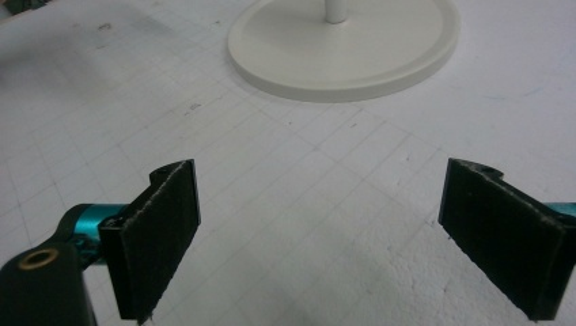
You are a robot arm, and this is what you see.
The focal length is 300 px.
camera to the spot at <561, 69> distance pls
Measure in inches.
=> About 8.0 inches.
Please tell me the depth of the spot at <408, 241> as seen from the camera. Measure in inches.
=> About 5.7 inches.
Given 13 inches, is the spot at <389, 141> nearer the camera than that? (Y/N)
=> Y.
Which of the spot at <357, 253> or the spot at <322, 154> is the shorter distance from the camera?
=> The spot at <357, 253>.
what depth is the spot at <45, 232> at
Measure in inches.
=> About 7.1 inches.
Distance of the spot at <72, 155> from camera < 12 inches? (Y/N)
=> Y.
